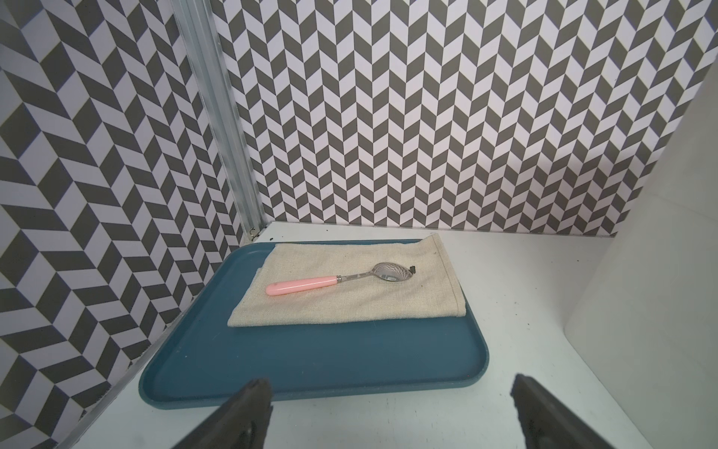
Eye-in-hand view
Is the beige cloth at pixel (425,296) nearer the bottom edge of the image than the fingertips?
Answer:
no
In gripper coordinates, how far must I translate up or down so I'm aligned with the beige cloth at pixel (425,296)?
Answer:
down 10 cm
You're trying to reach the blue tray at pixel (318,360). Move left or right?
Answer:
left
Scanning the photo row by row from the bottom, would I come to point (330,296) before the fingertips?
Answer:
no
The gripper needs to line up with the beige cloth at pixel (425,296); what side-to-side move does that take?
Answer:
right 5 cm
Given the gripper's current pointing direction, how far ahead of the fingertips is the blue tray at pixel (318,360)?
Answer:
11 cm
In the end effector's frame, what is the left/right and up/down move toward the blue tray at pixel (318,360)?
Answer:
left 6 cm, down 12 cm
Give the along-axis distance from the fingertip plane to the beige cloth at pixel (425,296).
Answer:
17 cm
